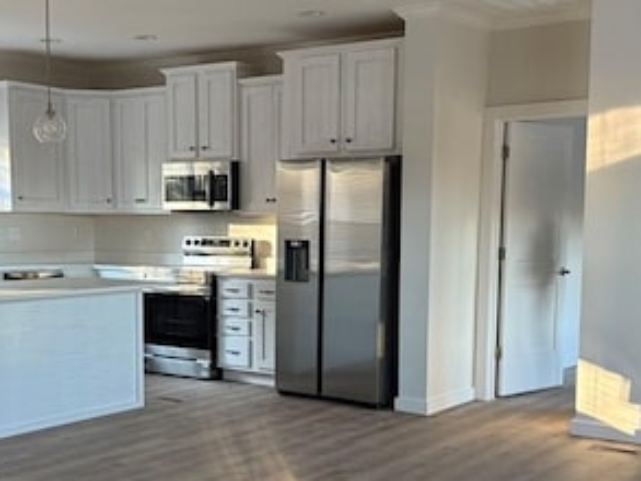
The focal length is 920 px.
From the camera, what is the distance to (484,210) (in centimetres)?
704

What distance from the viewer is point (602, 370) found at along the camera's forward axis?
19.2 ft

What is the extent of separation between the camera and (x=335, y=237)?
680 cm

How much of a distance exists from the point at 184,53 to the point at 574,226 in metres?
3.82

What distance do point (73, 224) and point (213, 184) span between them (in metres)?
1.91

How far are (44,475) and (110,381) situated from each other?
1.57m

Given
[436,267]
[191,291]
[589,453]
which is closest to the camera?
[589,453]

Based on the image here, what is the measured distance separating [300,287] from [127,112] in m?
2.78

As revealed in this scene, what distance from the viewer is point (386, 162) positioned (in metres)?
6.57

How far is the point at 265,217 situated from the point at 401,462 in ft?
11.1

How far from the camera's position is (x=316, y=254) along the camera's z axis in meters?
6.88

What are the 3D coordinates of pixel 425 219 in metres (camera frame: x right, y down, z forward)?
(0.72, -0.14, 6.49)

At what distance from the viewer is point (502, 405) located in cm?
685

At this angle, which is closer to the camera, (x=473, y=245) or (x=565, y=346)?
(x=473, y=245)

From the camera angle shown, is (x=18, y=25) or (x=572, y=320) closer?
(x=18, y=25)

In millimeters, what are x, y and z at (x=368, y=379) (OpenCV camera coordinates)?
(343, 1009, 6648)

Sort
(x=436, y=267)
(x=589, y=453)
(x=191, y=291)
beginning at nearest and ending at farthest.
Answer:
(x=589, y=453) < (x=436, y=267) < (x=191, y=291)

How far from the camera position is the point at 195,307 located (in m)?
7.79

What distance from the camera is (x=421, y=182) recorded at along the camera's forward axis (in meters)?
6.50

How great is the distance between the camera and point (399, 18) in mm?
6989

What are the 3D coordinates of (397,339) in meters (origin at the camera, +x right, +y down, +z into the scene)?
(0.55, 0.72, 6.66)

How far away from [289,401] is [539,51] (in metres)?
3.12

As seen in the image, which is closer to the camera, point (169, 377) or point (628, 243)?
point (628, 243)
